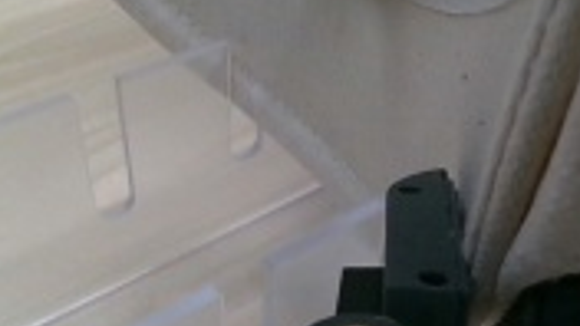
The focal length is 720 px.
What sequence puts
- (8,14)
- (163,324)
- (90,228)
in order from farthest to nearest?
(8,14) > (90,228) > (163,324)

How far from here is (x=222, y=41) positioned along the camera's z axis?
0.193m

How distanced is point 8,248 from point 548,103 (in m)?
0.150

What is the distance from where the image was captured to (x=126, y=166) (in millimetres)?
199

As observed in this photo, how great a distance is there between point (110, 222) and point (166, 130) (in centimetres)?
3.0

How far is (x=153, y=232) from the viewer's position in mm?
214

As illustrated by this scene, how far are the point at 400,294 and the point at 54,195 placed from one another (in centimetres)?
12.6

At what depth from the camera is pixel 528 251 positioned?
0.280 feet

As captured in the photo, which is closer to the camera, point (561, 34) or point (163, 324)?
point (561, 34)

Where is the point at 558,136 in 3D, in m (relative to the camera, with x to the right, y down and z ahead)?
(0.031, -0.003, 0.079)

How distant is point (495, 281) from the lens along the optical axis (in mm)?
92

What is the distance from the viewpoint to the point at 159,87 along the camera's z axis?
0.616 ft

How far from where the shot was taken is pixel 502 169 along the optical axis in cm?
8.5

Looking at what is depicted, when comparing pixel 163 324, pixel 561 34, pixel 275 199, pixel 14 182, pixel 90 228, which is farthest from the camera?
pixel 275 199

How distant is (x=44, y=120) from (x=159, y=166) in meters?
0.037

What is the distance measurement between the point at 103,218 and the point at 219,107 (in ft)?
0.140

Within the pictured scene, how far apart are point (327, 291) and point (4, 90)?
18.0 cm

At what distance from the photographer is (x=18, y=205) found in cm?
18.3

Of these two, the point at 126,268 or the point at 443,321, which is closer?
the point at 443,321

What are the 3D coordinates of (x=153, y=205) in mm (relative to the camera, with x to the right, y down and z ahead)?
(-37, 12, 209)

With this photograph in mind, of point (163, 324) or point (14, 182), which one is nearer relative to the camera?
point (163, 324)

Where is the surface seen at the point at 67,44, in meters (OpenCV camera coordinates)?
(-0.083, -0.044, 0.301)

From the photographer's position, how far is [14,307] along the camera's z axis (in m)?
0.201
